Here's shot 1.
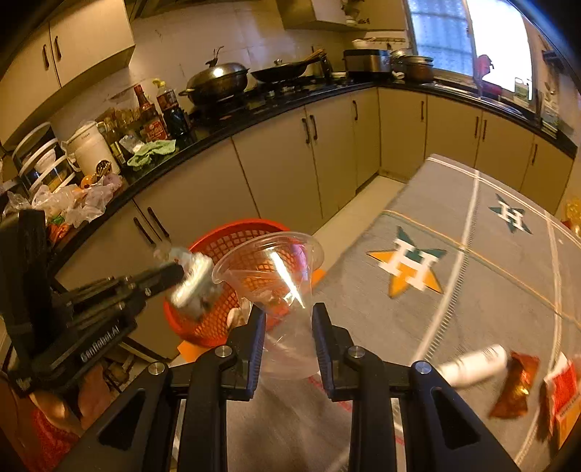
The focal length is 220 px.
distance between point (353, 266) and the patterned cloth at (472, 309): 15.7 cm
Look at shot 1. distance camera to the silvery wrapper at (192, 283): 17.5 cm
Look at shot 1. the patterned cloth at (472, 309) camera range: 17.9 cm
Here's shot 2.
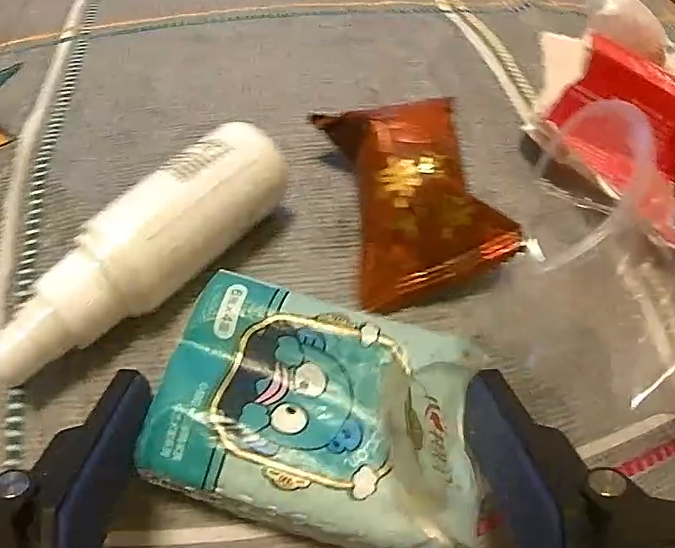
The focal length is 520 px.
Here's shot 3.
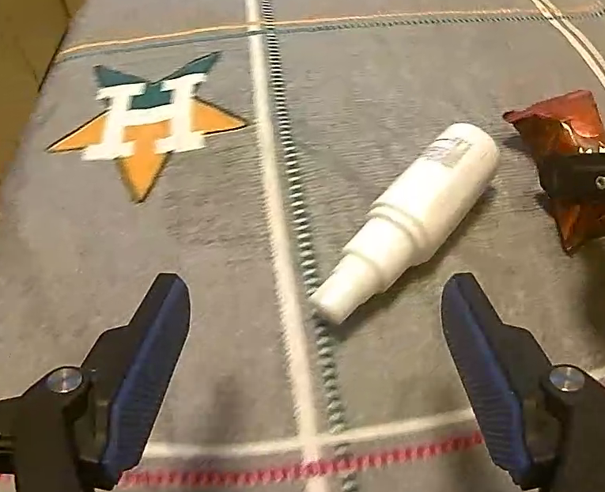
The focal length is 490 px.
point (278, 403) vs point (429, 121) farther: point (429, 121)
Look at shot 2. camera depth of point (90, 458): 7.9 cm
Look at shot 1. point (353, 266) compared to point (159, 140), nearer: point (353, 266)
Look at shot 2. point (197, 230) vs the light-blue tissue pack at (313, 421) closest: the light-blue tissue pack at (313, 421)
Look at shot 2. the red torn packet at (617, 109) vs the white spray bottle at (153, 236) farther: the red torn packet
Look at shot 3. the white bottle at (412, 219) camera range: 16.8 cm
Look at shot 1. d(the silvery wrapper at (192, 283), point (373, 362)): 15.3 cm
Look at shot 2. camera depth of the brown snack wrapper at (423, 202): 13.7 cm
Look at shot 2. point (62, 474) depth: 7.3 cm
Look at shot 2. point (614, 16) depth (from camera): 17.7 cm
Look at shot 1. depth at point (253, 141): 75.4 cm
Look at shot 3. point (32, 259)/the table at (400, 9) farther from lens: the table at (400, 9)
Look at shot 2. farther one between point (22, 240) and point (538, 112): point (538, 112)
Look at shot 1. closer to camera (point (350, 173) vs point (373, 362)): point (373, 362)
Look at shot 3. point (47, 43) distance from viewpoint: 132.3 cm
